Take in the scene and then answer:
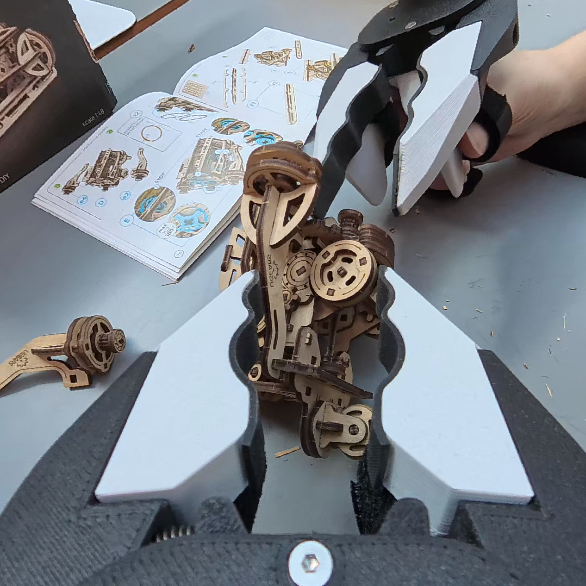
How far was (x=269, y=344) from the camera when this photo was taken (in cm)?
14.2

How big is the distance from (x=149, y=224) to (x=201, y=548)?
9.65 inches

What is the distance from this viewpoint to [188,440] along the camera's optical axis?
0.236ft

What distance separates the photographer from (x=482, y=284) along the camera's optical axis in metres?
0.223

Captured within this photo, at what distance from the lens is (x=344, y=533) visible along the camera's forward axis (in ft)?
0.526

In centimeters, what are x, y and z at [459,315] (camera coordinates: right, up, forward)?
(10.0, -1.4, 21.3)

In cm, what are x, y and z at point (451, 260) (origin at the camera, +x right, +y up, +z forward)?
(10.4, 2.0, 23.5)

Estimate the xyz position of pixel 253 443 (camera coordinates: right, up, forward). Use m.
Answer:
(-0.007, -0.030, 0.072)

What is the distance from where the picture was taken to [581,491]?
0.188ft

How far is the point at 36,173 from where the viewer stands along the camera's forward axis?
0.311m

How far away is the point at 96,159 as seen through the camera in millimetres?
300

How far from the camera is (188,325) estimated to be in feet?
0.344

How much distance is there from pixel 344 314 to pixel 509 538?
11.6 centimetres

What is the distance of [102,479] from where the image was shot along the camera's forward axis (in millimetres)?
67

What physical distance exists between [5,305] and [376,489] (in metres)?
0.242

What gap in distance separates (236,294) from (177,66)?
0.361 meters
